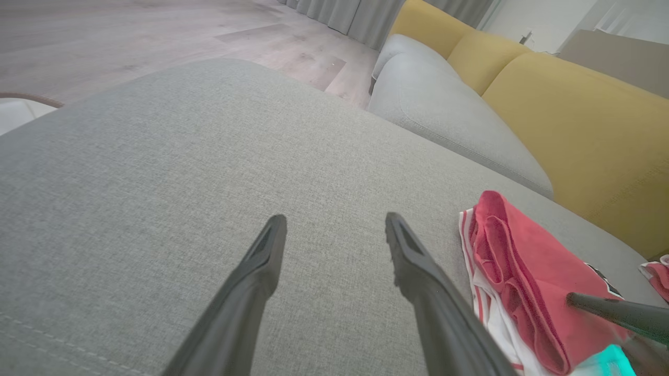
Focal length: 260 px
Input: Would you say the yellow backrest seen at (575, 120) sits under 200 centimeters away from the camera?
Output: yes
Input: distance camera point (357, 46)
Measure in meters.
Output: 3.072 meters
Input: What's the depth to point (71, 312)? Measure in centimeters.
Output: 12.8 centimeters
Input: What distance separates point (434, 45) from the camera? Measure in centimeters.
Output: 251.1 centimeters
